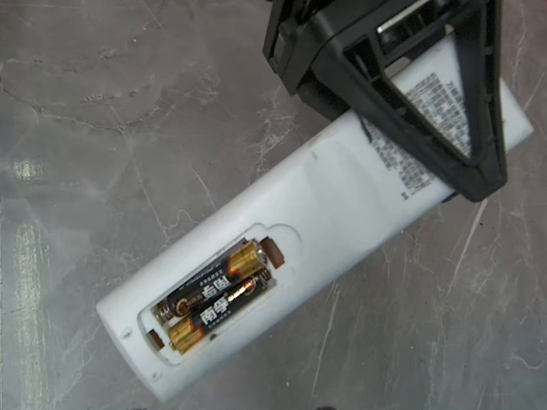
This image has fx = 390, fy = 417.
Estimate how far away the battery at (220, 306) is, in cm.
14.9
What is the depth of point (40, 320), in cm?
27.5
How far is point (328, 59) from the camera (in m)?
0.129
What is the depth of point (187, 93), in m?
0.359
